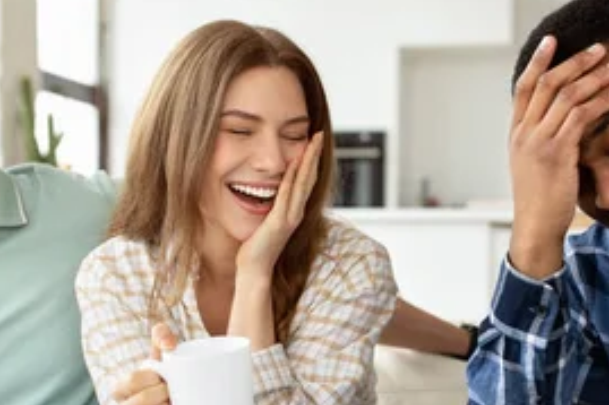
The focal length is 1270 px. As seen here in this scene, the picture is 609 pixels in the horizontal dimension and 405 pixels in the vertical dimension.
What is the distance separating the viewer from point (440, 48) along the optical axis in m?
6.93

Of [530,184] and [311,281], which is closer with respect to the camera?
[530,184]

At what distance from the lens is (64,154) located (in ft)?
21.4

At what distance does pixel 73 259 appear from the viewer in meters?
1.86

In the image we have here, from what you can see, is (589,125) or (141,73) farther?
(141,73)

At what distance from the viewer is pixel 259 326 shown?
1581 millimetres

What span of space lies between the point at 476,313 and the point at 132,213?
467 cm

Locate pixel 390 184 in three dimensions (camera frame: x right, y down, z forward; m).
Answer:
(0.46, -0.10, 6.91)

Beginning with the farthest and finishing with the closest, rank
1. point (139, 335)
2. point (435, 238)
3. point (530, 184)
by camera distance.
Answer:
point (435, 238) → point (139, 335) → point (530, 184)

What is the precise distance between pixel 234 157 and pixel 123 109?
558cm

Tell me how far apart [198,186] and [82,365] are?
0.99 ft

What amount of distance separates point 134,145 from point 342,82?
513 cm

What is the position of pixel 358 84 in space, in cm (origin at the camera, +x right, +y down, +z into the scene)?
(29, -63, 689)

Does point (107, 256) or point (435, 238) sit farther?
point (435, 238)

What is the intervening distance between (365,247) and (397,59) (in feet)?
17.1

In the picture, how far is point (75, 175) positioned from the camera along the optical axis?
2.04 meters

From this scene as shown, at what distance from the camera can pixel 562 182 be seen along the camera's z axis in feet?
4.39

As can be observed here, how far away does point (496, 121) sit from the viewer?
7138 mm

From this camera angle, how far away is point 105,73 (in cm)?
720

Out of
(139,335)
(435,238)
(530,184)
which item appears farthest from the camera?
(435,238)

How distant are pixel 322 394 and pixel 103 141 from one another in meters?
5.79

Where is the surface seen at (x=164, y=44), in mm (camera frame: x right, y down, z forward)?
(-772, -868, 7114)

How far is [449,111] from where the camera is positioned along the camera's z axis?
23.6 ft
